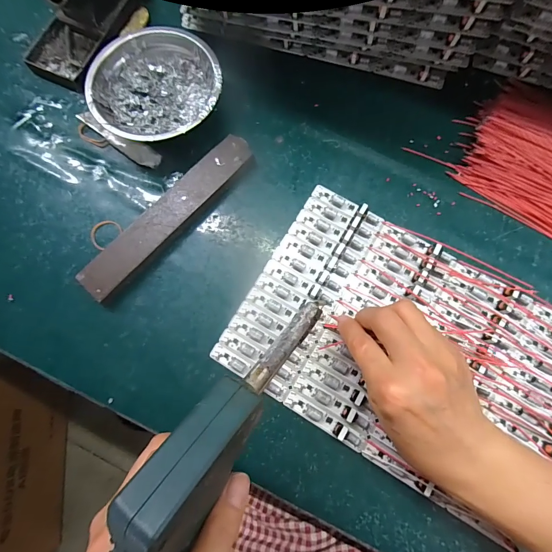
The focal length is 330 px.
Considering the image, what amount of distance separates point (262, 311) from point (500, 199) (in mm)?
254

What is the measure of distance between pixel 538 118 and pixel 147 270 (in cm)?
40.7

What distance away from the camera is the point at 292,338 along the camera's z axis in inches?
8.67

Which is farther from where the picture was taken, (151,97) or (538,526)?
(151,97)

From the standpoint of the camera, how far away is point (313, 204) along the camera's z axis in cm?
32.6

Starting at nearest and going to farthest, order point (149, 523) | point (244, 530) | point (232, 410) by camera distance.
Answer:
point (149, 523)
point (232, 410)
point (244, 530)

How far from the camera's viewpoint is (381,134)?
34.2cm

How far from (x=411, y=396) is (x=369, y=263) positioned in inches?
5.44

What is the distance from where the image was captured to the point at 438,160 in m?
0.333

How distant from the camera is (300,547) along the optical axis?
0.314m

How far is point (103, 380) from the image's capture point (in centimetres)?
29.5

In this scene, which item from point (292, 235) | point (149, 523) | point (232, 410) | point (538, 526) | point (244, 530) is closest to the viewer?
point (149, 523)

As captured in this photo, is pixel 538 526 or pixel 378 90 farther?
pixel 378 90

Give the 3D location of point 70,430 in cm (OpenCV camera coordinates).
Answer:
(-57.1, 42.9, 92.9)

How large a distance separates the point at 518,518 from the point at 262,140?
360mm

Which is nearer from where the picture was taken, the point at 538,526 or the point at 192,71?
the point at 538,526

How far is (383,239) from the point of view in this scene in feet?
1.039

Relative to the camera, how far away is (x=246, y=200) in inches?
13.14

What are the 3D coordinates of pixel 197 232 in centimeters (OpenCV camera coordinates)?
(-7.6, -4.1, 32.1)

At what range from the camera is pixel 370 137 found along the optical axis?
34.1cm

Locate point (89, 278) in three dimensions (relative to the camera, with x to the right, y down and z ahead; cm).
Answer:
(-16.8, 0.3, 30.0)

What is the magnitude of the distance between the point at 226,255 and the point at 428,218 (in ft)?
0.648

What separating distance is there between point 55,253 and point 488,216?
0.419 metres
